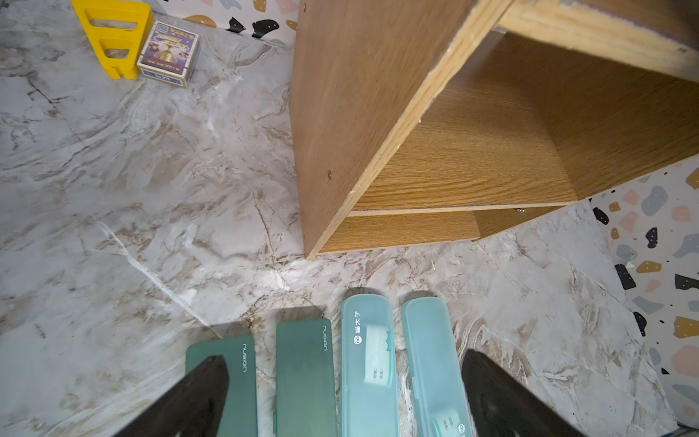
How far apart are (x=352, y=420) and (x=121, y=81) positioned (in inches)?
20.87

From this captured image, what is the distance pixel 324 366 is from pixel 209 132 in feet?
1.14

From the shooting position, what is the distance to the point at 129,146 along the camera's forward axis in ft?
1.08

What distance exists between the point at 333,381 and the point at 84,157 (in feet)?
1.33

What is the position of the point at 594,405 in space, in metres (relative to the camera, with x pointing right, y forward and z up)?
(0.431, 0.423, -0.289)

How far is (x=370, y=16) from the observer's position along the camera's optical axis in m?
0.13

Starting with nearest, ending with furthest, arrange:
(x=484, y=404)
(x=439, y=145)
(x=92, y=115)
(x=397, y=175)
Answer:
(x=484, y=404) < (x=397, y=175) < (x=439, y=145) < (x=92, y=115)

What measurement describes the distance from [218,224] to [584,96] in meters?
0.47

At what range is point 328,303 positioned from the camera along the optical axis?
1.127ft

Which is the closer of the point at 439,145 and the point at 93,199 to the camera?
the point at 439,145

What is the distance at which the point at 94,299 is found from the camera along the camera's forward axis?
0.27 meters

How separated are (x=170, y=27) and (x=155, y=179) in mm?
237

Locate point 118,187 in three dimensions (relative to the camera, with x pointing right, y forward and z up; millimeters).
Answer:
(-287, 311, 47)

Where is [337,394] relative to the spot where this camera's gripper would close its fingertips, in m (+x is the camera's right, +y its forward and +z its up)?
(-0.010, 0.218, -0.149)

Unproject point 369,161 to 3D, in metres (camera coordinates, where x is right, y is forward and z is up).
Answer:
(0.013, 0.138, 0.034)

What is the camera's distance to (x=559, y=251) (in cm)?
51.2

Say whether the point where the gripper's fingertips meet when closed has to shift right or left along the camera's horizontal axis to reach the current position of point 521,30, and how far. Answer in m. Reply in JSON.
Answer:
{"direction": "right", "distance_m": 0.056}

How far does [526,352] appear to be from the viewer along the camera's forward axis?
16.31 inches

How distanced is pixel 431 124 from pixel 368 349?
26.6cm

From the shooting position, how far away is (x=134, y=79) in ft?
1.17

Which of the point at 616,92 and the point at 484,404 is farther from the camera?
the point at 616,92

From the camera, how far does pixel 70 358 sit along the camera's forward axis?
0.25 meters

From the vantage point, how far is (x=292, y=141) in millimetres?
401

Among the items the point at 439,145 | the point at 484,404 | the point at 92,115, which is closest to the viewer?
the point at 484,404

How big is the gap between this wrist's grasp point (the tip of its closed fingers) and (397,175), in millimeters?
167

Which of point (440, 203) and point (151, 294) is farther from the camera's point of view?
point (151, 294)

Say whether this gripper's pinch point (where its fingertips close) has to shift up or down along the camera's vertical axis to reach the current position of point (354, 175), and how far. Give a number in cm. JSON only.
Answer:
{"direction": "up", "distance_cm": 8.2}
